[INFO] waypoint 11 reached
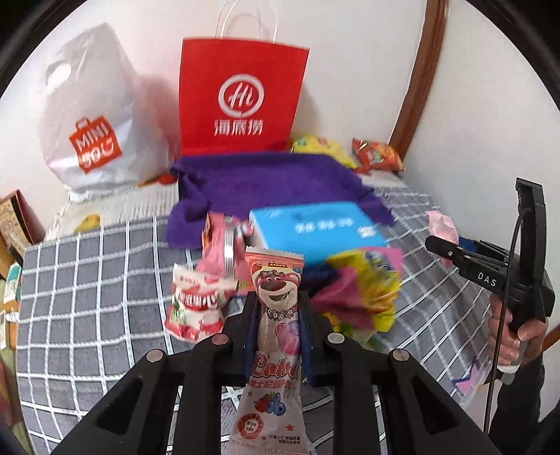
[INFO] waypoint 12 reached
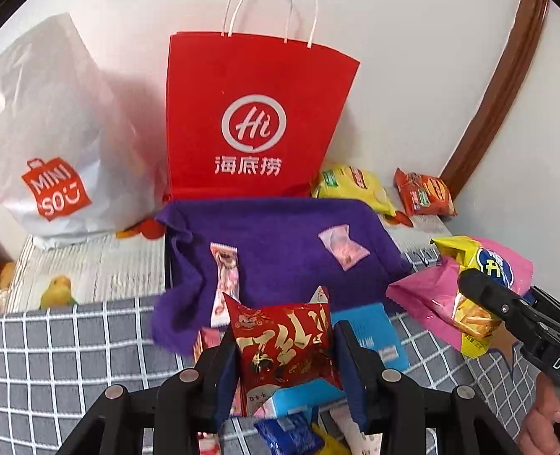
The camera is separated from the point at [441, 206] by 21.9 in.
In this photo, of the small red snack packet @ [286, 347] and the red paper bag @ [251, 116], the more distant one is the red paper bag.
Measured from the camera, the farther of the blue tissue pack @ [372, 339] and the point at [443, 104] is the point at [443, 104].
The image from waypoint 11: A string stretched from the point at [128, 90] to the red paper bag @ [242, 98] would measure 8.0 in.
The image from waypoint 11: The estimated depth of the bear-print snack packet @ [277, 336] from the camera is 3.7 in.
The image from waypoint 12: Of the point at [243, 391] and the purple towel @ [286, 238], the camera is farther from the purple towel @ [286, 238].
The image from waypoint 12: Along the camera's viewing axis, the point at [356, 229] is 16.7 in out.
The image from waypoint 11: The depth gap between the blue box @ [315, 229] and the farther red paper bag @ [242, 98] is 3.7 in.
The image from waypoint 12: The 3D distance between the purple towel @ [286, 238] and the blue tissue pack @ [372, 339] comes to 8.0 in.
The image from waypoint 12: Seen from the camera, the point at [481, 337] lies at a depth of 4.9 in.
